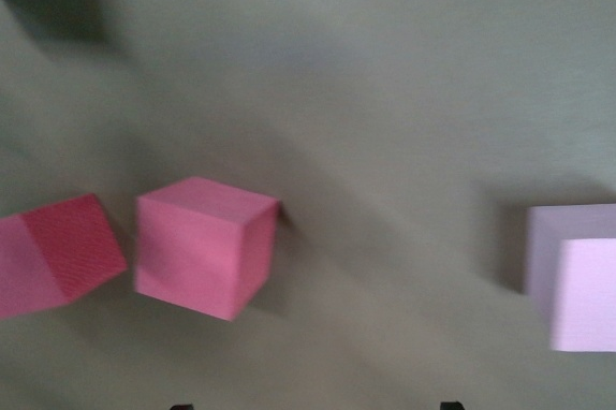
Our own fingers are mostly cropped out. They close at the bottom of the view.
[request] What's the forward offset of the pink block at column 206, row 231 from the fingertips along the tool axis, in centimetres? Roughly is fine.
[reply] The pink block at column 206, row 231 lies ahead of the gripper tips, along the gripper axis, by 6 cm.
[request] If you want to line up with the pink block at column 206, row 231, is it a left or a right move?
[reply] In this image, the pink block at column 206, row 231 sits on the gripper's left.
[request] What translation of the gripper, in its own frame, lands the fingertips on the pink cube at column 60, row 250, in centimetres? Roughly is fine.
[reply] The TCP reaches the pink cube at column 60, row 250 after a tool-frame translation of 16 cm left, 5 cm up and 9 cm forward.
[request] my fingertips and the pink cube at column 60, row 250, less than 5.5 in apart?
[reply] No.
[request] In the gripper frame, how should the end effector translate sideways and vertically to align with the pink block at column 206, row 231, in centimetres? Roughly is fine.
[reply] In the gripper's frame, pointing the fingers straight at the pink block at column 206, row 231 calls for a shift of 6 cm left and 7 cm up.
